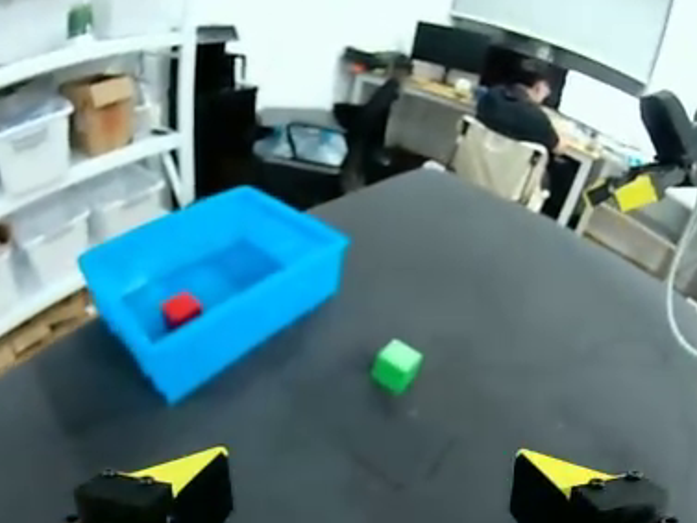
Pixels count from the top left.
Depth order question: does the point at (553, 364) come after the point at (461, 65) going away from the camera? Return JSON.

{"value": false}

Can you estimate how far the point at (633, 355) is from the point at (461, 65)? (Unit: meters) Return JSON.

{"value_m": 2.952}

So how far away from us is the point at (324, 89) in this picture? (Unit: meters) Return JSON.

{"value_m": 2.456}

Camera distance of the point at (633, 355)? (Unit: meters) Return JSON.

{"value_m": 0.417}

